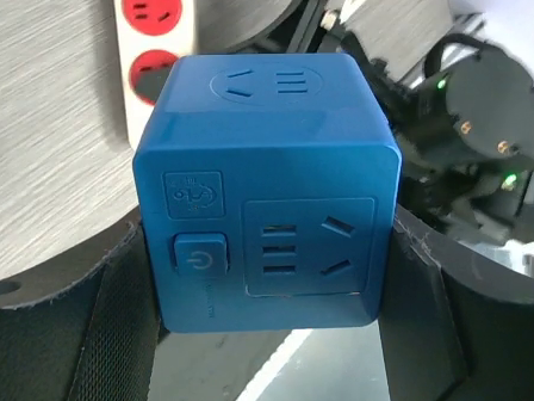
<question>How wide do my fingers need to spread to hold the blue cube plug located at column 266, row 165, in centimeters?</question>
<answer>5.7 centimeters</answer>
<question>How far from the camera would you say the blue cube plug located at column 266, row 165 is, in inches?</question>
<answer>3.9 inches</answer>
